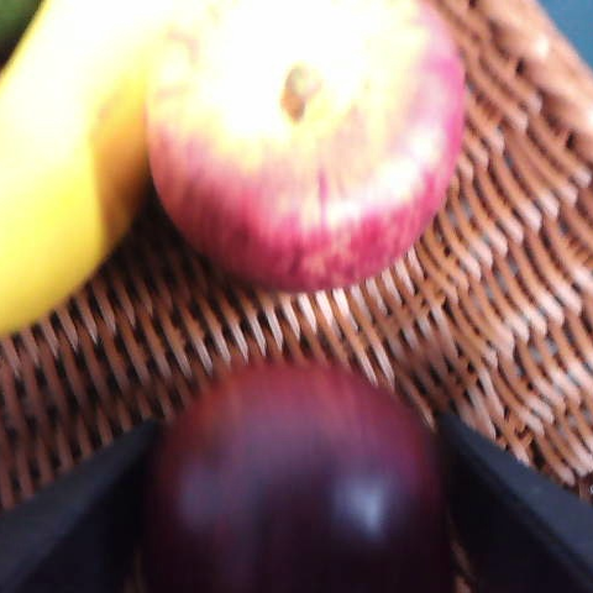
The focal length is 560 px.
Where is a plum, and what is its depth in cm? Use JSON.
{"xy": [298, 483], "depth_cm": 8.5}
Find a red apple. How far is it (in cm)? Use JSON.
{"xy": [304, 137], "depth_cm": 10.3}
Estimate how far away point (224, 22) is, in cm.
10.6
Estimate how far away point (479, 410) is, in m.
0.154
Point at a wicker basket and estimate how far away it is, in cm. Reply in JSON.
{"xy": [539, 284], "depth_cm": 13.7}
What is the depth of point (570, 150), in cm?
12.3
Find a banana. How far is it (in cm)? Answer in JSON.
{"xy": [21, 210], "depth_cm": 10.5}
